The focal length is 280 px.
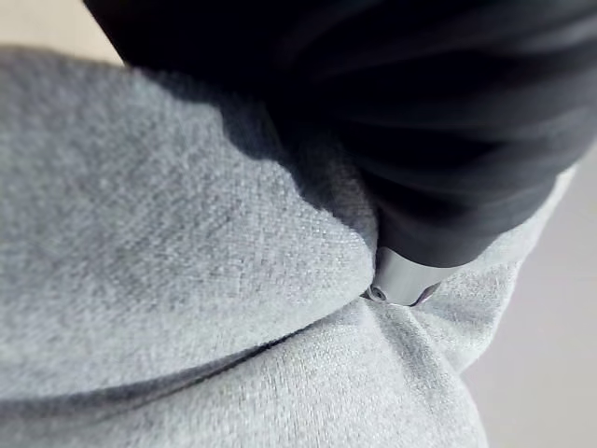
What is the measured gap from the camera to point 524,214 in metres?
0.069

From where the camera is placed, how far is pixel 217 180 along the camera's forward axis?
0.062 meters

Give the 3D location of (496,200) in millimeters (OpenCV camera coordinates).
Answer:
(42, -7, 63)

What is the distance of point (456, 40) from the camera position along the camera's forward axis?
0.166 feet

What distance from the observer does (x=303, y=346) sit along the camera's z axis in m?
0.077

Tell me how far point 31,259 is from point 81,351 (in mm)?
23

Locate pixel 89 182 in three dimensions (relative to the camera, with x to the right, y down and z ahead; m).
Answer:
(-0.040, -0.009, 0.052)

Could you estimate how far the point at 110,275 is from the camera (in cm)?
6.0

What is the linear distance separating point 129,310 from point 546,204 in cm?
13.3

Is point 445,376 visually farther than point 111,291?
Yes

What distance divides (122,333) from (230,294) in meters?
0.025

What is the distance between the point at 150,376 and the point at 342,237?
61mm

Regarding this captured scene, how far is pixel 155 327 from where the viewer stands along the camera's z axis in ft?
0.224

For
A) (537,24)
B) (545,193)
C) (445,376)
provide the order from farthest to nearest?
1. (445,376)
2. (545,193)
3. (537,24)

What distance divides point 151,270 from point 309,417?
51 mm

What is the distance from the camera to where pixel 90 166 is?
1.98 inches

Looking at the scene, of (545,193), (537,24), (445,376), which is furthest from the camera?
(445,376)

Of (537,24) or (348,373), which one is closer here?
(537,24)

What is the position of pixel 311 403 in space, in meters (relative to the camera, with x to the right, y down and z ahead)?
(0.001, 0.043, 0.070)

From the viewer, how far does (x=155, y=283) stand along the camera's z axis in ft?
0.212

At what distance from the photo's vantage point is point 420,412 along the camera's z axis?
0.293ft

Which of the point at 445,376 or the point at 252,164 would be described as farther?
the point at 445,376
